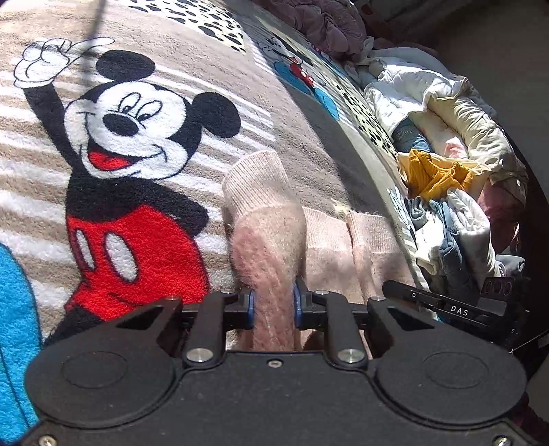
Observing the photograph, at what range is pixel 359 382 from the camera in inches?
1.97

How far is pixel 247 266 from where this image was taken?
139mm

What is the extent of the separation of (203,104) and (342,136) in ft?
0.945

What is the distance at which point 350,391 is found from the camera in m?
0.047

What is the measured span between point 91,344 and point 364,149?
0.535m

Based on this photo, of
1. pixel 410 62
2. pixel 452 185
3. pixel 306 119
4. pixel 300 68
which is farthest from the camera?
pixel 410 62

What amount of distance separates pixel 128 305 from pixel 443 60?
1939 mm

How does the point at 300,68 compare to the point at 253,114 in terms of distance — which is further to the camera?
the point at 300,68

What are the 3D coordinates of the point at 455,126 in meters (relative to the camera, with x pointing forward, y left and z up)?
(0.663, -0.604, 0.321)

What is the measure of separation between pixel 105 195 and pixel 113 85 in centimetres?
11.1

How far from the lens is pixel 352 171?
14.85 inches

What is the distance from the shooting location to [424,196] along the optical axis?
21.06 inches

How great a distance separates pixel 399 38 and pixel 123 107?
175.9 centimetres

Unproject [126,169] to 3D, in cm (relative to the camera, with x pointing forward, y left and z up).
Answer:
(14.1, 9.5, 3.3)

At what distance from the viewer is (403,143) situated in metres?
0.755

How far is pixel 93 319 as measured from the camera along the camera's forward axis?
0.093m

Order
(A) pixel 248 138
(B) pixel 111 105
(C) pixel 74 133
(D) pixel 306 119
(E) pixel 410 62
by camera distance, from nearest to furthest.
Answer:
(C) pixel 74 133, (B) pixel 111 105, (A) pixel 248 138, (D) pixel 306 119, (E) pixel 410 62

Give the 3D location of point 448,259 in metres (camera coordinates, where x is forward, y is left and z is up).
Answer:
(0.372, -0.301, -0.066)

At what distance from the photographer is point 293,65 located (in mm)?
508

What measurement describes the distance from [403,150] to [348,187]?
0.556m

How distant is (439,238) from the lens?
1.361ft

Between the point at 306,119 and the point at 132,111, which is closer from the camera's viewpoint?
the point at 132,111

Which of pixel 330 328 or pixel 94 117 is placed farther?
pixel 94 117
